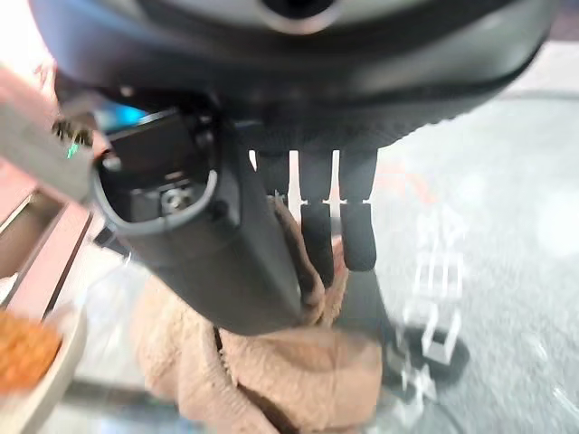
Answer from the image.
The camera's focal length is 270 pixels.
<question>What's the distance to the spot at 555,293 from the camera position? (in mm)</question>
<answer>Around 126 millimetres</answer>
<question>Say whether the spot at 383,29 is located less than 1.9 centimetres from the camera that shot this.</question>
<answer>No</answer>
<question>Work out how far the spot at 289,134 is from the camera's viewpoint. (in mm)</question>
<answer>Around 71 millimetres</answer>
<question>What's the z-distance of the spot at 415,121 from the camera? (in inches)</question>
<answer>Around 2.4 inches</answer>
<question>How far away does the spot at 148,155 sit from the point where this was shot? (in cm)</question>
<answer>Around 5.6 centimetres</answer>
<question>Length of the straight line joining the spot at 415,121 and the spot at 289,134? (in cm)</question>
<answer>Around 3.0 centimetres</answer>
